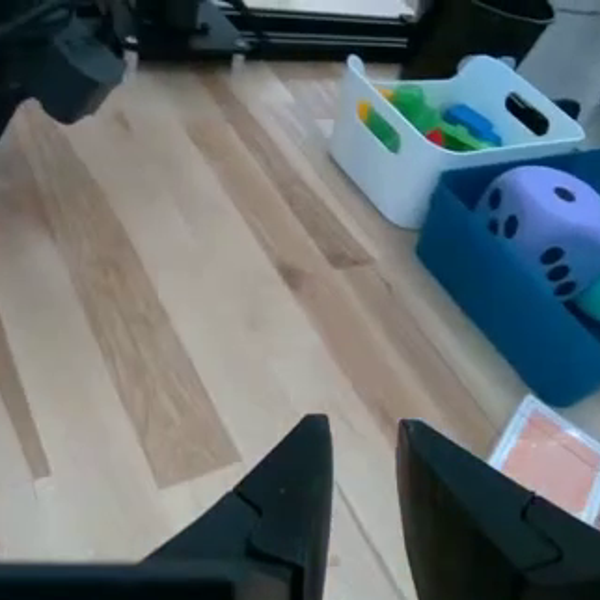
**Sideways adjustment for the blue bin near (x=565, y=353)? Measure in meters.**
0.153 meters to the right.

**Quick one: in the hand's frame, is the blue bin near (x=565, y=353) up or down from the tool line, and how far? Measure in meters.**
0.090 meters down.

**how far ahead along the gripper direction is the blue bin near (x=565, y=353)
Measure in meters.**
Approx. 0.265 meters.

